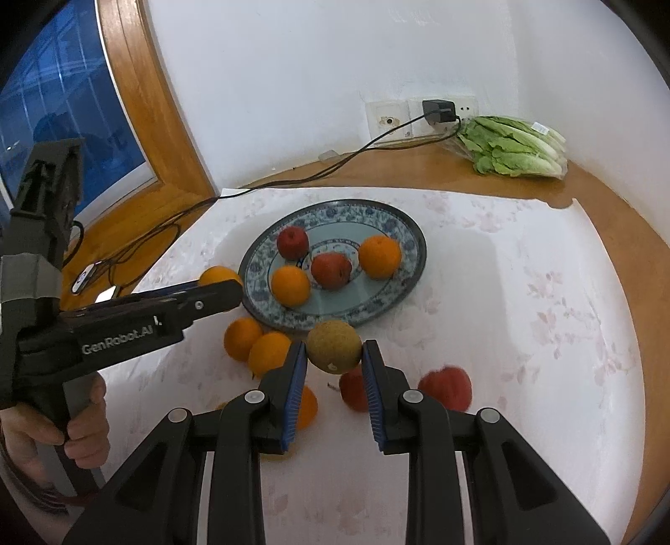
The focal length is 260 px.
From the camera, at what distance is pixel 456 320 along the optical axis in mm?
177

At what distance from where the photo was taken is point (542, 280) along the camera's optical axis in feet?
0.574

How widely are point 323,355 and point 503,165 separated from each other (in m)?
0.399

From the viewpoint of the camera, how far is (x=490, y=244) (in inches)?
8.66

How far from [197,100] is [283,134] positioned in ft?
0.604

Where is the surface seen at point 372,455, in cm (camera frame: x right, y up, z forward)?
(2.2, -10.3, 12.8)

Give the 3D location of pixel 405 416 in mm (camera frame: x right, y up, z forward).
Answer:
(22, -43, 72)

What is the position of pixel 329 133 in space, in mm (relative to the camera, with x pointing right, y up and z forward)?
(-11, 285, 438)

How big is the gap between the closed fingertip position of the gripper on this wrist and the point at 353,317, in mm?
60

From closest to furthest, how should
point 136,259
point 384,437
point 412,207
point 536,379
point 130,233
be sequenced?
point 384,437, point 536,379, point 412,207, point 136,259, point 130,233

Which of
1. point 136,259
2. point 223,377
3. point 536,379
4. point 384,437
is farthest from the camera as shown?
point 136,259

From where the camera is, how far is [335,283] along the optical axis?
206mm

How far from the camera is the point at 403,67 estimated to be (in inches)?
14.07

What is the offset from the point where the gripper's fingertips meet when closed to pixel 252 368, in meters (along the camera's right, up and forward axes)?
(-0.056, -0.021, 0.030)

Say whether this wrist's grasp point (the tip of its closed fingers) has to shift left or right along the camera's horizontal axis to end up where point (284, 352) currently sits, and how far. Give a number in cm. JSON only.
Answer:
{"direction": "left", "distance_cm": 3.4}

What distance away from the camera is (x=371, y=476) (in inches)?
4.68

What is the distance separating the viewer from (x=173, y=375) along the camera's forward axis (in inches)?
7.57

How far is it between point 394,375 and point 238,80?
495 mm

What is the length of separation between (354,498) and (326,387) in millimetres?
78

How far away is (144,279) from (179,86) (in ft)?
1.137

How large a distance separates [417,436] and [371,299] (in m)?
0.142

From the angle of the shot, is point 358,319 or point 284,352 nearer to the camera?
point 284,352

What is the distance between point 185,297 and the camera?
4.75 inches

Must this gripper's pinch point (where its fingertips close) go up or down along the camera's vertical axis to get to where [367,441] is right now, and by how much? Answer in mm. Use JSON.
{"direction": "down", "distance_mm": 60}

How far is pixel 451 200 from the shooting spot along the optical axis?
11.15 inches

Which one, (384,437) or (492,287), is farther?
(492,287)

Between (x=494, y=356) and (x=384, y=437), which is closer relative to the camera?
(x=384, y=437)
